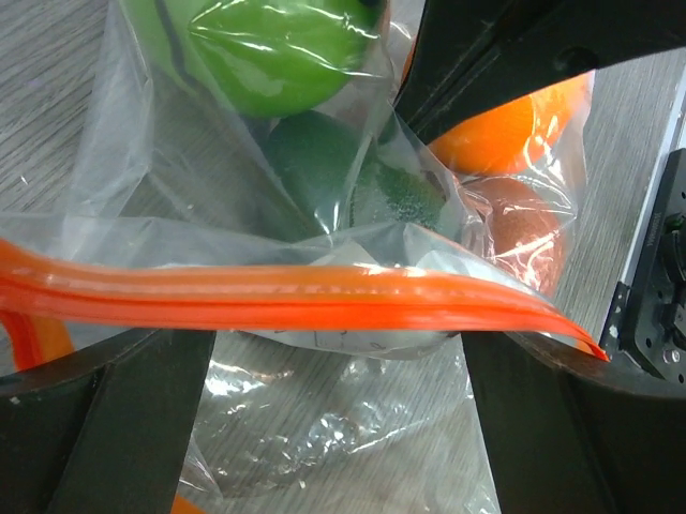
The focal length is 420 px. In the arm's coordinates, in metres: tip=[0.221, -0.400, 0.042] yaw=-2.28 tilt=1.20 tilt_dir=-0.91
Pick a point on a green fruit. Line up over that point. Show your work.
Green fruit: at (272, 58)
Going straight down, the gripper lands at: (308, 315)
Gap right in the image ≈ -0.041 m
Gap up in the image ≈ 0.057 m
Image right, in the arm's axes = (cos(yaw), sin(yaw)) = (cos(-2.28), sin(-2.28)) = (-0.651, -0.759)
Image up, in the arm's axes = (-sin(yaw), cos(yaw)) = (0.759, -0.651)
Move = gap right × image right + gap up × image up = -0.041 × (-0.651, -0.759) + 0.057 × (0.759, -0.651) = (0.070, -0.006) m
Goal = tip + move = (0.221, -0.400) + (0.070, -0.006) = (0.291, -0.406) m
Length of the move = √(0.070² + (-0.006)²) = 0.070 m
Lined up before the move (within 0.02 m)? 0.070 ≥ 0.02, so no
